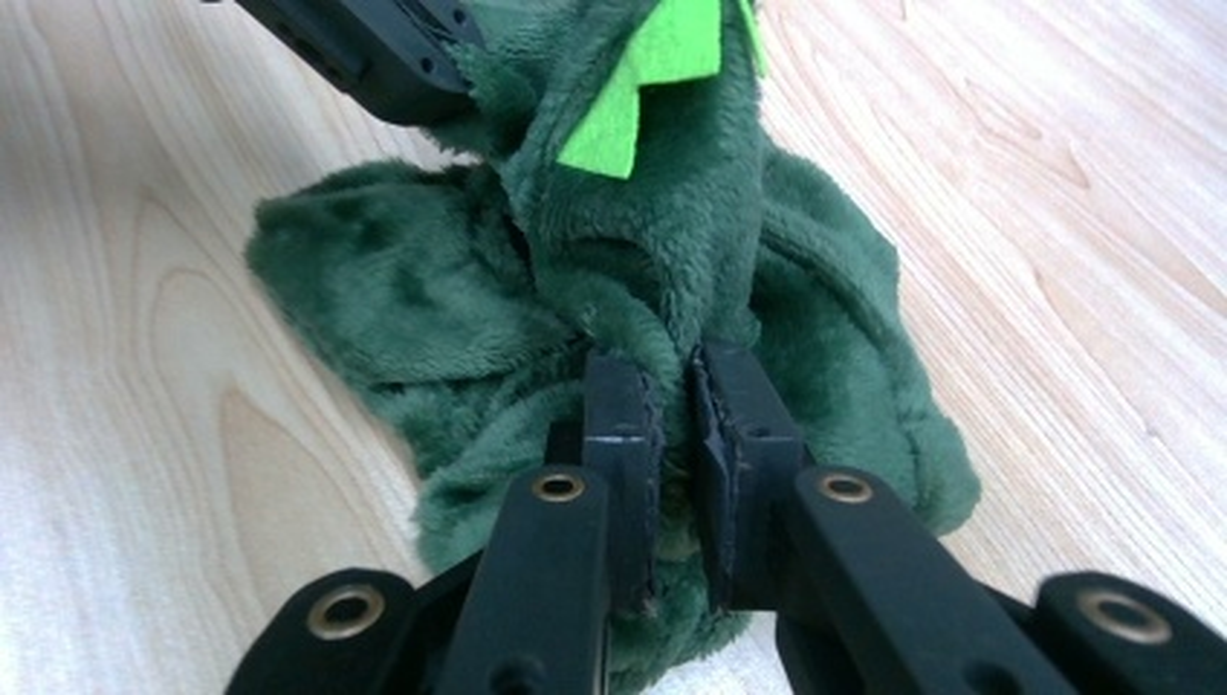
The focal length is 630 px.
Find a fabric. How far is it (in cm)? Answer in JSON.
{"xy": [452, 276], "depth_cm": 15.2}
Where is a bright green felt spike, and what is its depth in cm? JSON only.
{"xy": [669, 53], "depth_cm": 8.4}
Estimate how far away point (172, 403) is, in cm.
15.6
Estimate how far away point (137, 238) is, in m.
0.177
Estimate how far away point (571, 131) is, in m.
0.090
